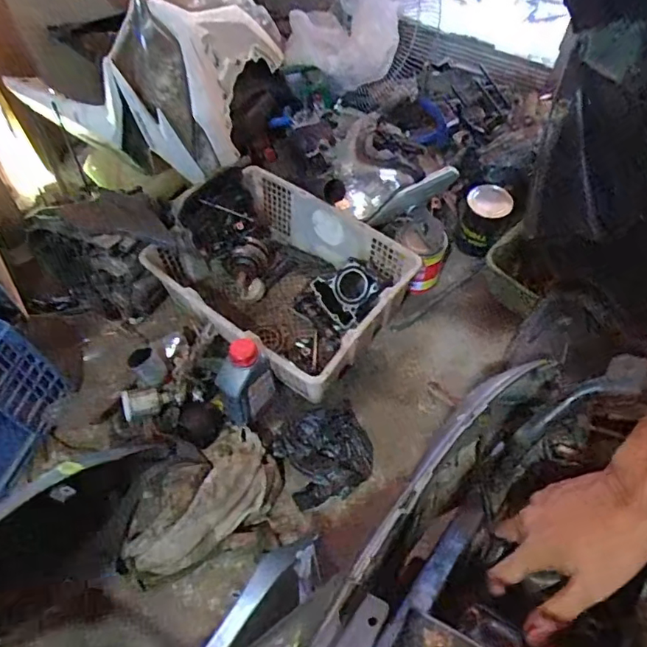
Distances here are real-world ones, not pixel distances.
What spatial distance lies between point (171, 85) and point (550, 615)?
1.055m

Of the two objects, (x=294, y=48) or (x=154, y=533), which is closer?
(x=154, y=533)

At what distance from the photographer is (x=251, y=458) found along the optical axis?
93.7cm

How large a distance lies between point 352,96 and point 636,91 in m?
0.783

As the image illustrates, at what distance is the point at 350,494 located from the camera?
3.098 feet

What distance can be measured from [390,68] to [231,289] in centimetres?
68.0

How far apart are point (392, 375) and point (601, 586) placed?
70.6cm

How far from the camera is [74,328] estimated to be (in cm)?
108.1

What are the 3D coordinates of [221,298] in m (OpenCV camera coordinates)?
(-0.229, -0.055, 1.170)

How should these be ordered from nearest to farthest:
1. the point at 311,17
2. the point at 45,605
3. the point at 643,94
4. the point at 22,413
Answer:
the point at 643,94 < the point at 45,605 < the point at 22,413 < the point at 311,17

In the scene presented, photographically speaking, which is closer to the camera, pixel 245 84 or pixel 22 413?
pixel 22 413

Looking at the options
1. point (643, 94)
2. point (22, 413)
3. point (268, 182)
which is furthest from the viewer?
point (268, 182)

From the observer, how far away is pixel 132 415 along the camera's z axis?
0.967 m

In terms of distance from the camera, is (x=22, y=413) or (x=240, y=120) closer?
(x=22, y=413)

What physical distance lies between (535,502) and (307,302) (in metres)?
0.764

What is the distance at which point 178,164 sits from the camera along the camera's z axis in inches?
45.71

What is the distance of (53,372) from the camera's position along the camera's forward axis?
988 millimetres

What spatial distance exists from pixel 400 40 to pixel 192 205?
25.19 inches

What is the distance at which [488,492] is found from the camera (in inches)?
21.50

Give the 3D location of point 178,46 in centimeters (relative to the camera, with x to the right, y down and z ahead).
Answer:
(-27.5, -52.7, 99.1)

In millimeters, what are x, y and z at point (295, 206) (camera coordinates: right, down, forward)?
(-65, -266, 1191)

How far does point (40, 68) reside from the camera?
127.3 centimetres

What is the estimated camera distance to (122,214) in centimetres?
104.3
